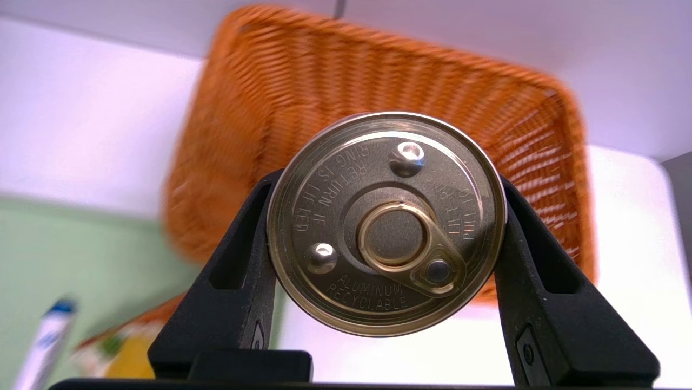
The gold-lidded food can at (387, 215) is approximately 6.6 centimetres in width.
